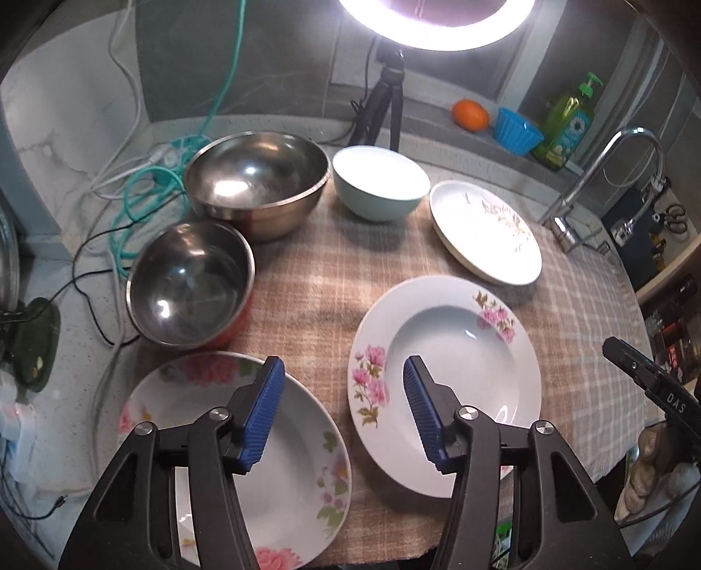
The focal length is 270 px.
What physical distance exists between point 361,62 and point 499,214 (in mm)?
395

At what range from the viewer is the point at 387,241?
0.295 m

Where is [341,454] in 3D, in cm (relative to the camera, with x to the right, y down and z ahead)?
(-0.3, 11.1, 15.9)

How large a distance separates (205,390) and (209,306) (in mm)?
74

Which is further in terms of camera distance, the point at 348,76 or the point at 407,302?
the point at 348,76

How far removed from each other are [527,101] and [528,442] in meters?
0.703

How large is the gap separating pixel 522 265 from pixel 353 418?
0.298 meters

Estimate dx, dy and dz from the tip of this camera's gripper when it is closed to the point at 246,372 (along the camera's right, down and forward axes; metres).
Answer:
(-0.071, 0.023, 0.048)

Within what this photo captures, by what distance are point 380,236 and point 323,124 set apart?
26.5 cm

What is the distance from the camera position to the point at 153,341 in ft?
0.497

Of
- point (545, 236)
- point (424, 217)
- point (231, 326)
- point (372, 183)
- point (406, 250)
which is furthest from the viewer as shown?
point (545, 236)

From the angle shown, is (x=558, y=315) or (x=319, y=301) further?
(x=558, y=315)

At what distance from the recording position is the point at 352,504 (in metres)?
0.165

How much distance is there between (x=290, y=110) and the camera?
387mm

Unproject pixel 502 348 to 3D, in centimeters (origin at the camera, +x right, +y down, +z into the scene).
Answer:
(16.0, 5.9, 23.7)

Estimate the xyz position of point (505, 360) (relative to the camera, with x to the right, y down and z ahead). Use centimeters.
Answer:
(16.3, 7.0, 23.4)

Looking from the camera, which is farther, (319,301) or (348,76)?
(348,76)

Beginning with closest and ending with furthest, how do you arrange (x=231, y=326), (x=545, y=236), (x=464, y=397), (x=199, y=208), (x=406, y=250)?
1. (x=231, y=326)
2. (x=199, y=208)
3. (x=464, y=397)
4. (x=406, y=250)
5. (x=545, y=236)

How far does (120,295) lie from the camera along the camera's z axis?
236 mm

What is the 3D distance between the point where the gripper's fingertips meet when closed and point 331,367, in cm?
9.5

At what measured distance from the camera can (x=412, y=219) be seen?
0.325 metres

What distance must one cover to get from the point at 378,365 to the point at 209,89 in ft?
1.653

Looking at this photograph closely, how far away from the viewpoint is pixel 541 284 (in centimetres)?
31.7

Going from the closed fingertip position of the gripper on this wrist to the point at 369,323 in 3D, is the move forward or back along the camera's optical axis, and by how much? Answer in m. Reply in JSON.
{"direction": "forward", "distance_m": 0.085}

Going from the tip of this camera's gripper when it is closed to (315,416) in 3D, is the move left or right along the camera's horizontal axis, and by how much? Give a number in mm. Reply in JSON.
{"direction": "left", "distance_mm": 21}

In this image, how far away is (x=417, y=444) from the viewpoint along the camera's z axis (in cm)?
19.3

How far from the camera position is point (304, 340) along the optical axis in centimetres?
22.8
